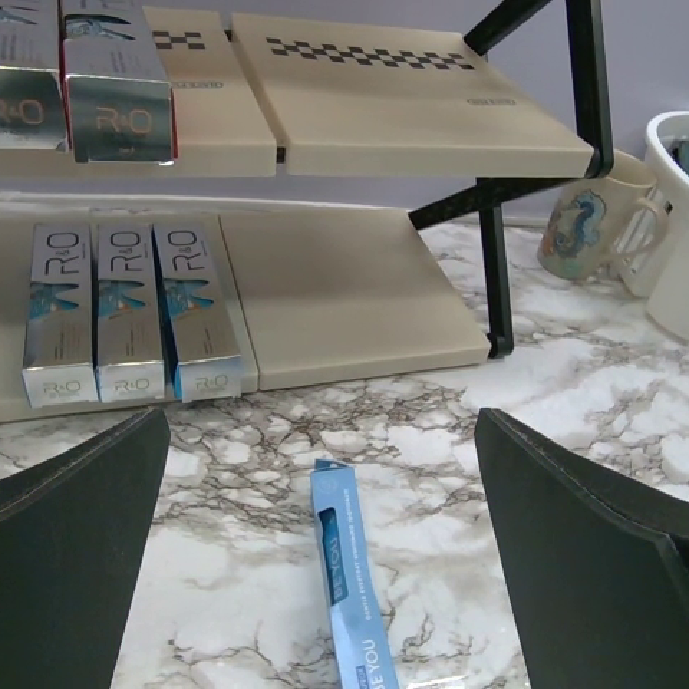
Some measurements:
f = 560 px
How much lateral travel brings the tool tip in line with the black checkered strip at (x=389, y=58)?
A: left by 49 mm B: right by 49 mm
B: right by 49 mm
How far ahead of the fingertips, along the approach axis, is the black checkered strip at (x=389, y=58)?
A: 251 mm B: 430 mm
B: 430 mm
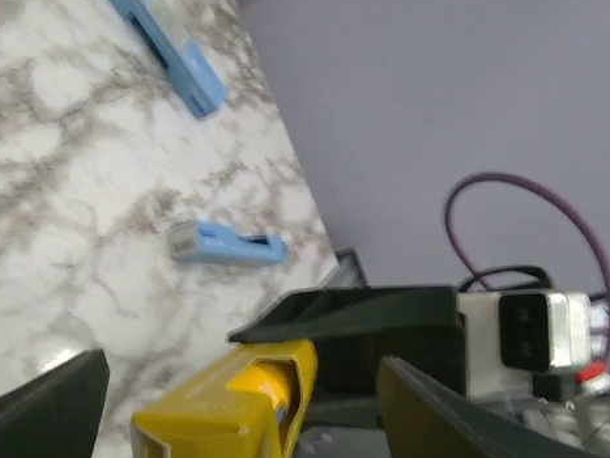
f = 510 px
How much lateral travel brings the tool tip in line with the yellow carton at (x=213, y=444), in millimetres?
left by 5 mm
